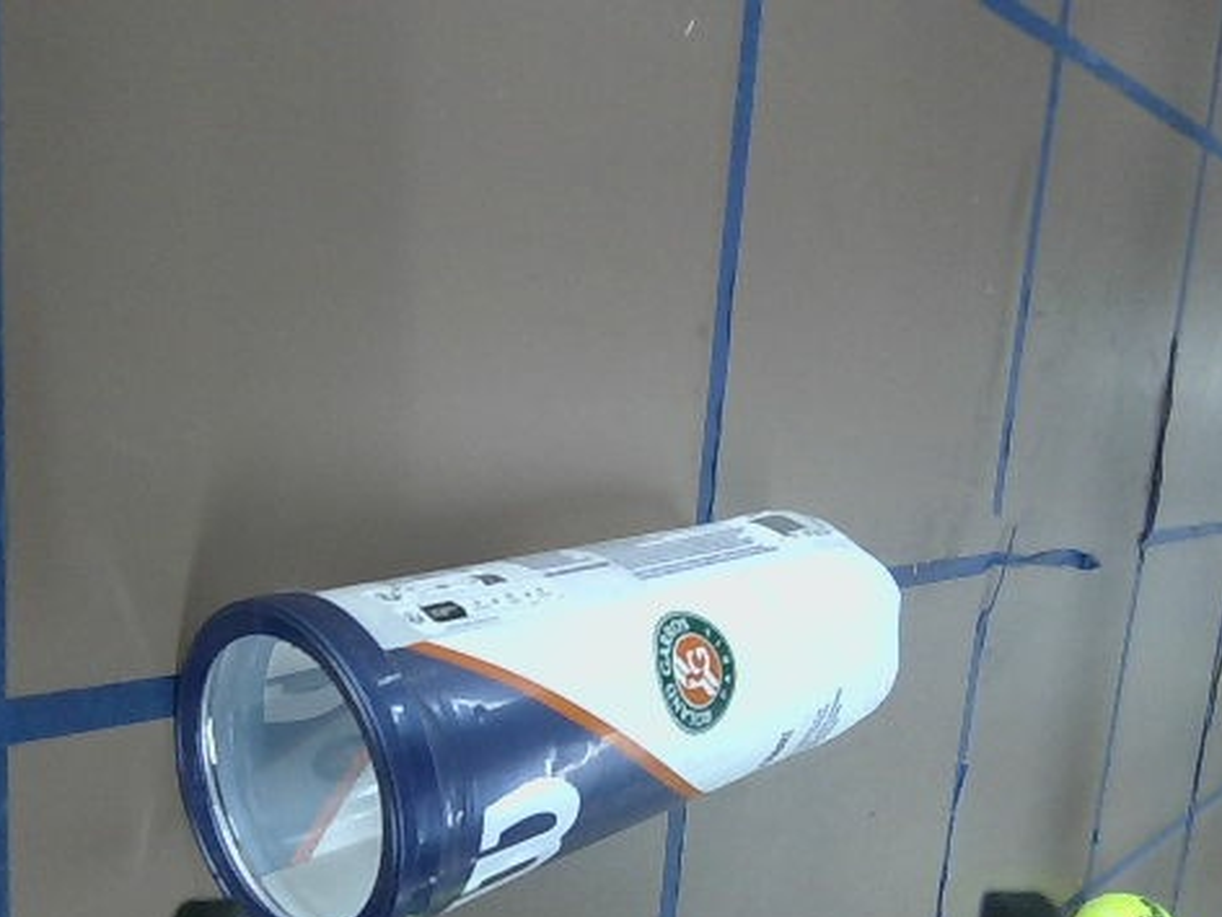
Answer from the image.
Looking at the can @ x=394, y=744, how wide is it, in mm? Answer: 68 millimeters
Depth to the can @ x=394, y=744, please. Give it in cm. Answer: 22.7 centimeters
